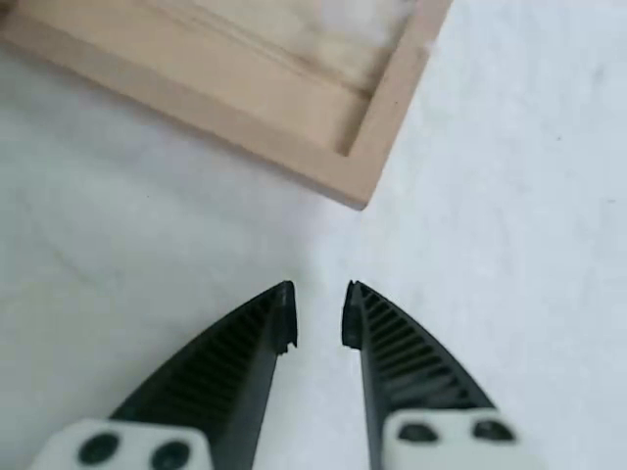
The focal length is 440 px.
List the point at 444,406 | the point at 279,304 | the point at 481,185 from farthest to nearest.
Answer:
1. the point at 481,185
2. the point at 279,304
3. the point at 444,406

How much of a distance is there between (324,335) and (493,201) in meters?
0.075

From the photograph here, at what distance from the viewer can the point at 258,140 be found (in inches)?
4.90

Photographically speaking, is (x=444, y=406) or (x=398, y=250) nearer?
(x=444, y=406)

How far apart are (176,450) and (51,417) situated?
0.075 m

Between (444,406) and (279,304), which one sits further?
(279,304)

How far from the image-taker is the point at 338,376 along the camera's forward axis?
5.59 inches

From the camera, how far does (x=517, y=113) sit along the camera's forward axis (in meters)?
0.160

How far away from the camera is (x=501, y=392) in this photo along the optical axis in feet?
0.507

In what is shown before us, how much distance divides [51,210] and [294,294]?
0.073 m

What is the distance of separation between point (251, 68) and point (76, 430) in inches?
4.26

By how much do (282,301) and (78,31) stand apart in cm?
9.7

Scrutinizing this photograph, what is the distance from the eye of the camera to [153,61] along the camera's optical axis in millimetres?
132

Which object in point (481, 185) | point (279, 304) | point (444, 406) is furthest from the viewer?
point (481, 185)

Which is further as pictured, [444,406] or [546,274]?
[546,274]

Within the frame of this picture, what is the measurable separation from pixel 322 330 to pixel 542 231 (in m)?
0.087

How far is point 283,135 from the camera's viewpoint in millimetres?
126

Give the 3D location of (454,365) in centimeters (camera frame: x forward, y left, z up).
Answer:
(9.4, -2.8, -2.8)

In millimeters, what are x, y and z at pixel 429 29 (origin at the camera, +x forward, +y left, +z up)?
(142, -34, 66)

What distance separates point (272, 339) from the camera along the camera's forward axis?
11.3 cm

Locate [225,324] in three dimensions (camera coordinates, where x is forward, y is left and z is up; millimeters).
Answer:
(110, 25, -22)

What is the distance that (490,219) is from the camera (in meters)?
0.155

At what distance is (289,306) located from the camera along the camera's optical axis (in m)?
0.122
